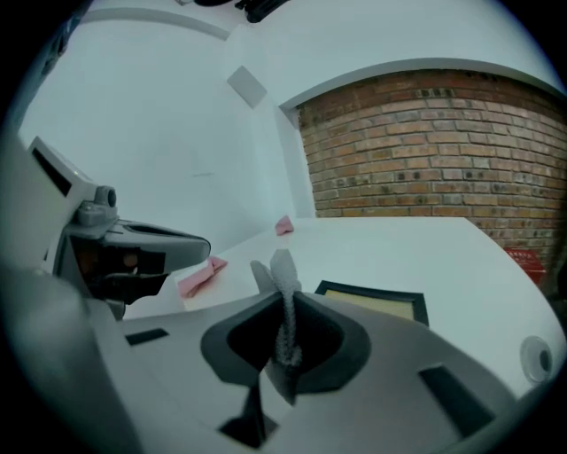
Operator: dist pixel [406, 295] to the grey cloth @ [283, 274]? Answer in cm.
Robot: Approx. 16.7 cm
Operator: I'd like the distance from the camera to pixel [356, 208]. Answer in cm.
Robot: Approx. 70.6 cm
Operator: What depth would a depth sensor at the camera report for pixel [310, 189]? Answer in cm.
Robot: Approx. 82.7 cm
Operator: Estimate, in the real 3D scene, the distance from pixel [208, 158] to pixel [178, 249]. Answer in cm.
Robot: Approx. 55.8 cm
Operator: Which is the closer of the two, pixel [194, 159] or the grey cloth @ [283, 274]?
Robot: The grey cloth @ [283, 274]
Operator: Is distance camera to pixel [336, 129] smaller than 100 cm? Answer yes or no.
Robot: Yes
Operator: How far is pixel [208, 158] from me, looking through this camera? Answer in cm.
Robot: Approx. 48.3 cm
